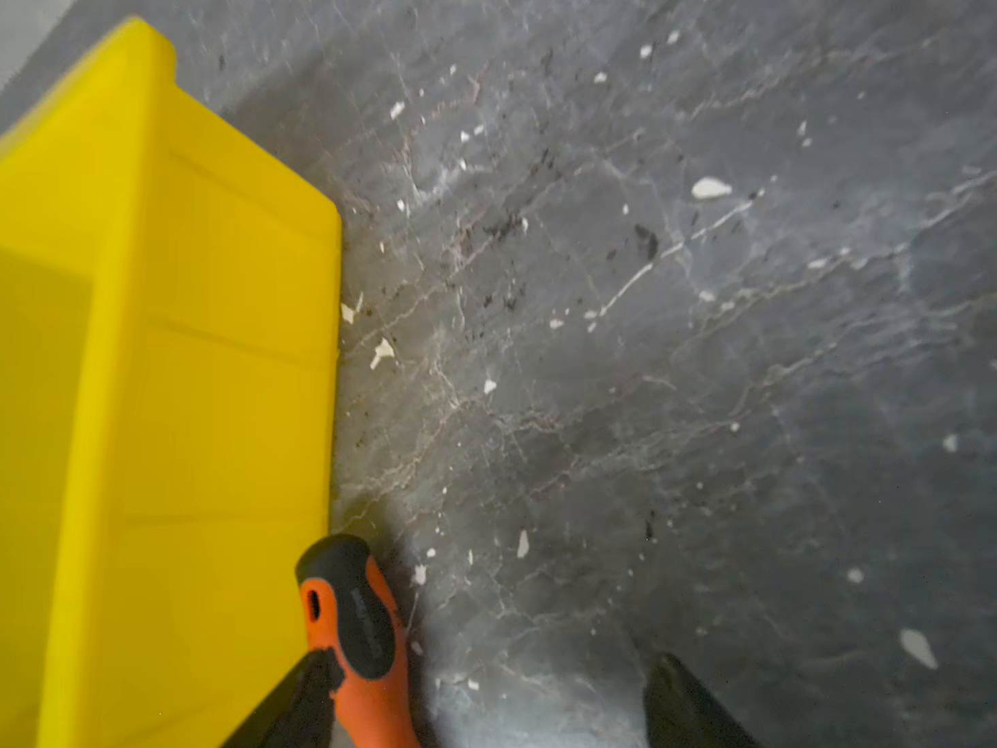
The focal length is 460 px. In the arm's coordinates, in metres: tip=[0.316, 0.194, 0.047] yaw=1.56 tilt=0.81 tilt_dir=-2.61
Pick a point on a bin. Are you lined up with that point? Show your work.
Bin: pixel (97, 507)
Where the gripper would land if it went straight down: (552, 630)
Error right in the image ≈ -0.073 m
Error up in the image ≈ 0.031 m
Image right, in the arm's axes = (cos(yaw), sin(yaw)) = (cos(1.56), sin(1.56)) = (0.011, 1.000)
Image up, in the arm's axes = (-sin(yaw), cos(yaw)) = (-1.000, 0.011)
Move = error right × image right + error up × image up = -0.073 × (0.011, 1.000) + 0.031 × (-1.000, 0.011) = (-0.032, -0.073) m
Goal = tip + move = (0.316, 0.194) + (-0.032, -0.073) = (0.284, 0.121) m
Length of the move = √((-0.032)² + (-0.073)²) = 0.080 m
Lined up (within 0.02 m)? 0.080 ≥ 0.02, so no
